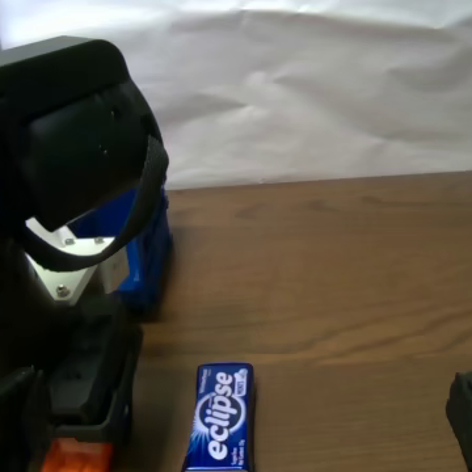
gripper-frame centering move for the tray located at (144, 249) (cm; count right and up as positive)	[-10, -11]
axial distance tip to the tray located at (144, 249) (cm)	24
